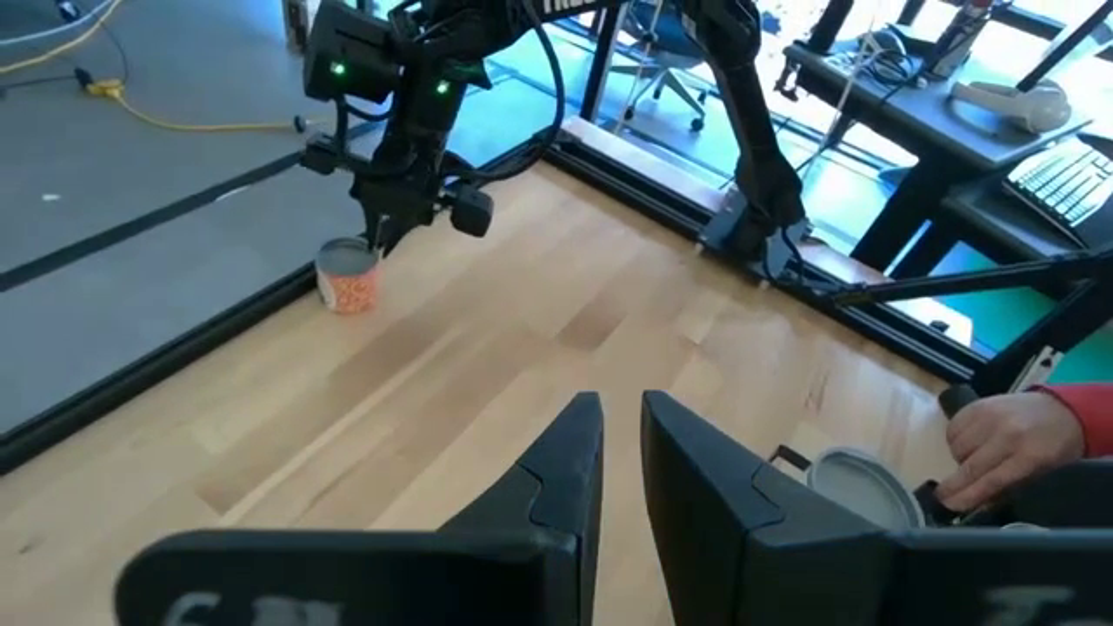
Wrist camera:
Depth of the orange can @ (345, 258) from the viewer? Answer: 59.6 cm.
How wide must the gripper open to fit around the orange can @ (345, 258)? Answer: 5.8 cm.
